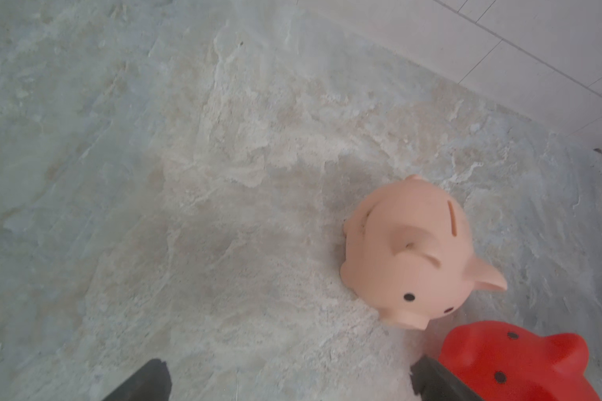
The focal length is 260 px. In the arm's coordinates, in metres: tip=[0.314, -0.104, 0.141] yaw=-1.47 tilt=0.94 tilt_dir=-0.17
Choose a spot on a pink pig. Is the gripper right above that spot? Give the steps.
Pink pig: at (414, 270)
Where the gripper would land: (237, 355)
Offset right in the picture ≈ 0.106 m
Offset up in the picture ≈ 0.052 m
Picture right, in the arm's axes = (cos(yaw), sin(yaw)) = (cos(-1.47), sin(-1.47)) = (0.101, -0.995)
Picture up, in the arm's axes = (-sin(yaw), cos(yaw)) = (0.995, 0.101)
Move = offset right · picture right + offset up · picture up = 0.106 · (0.101, -0.995) + 0.052 · (0.995, 0.101) = (0.062, -0.100) m
Target = tip + move = (0.314, -0.104) + (0.062, -0.100) = (0.376, -0.204) m
Distance to move = √(0.062² + (-0.100)²) = 0.118 m
Lined up (within 0.02 m)? 0.118 ≥ 0.02, so no
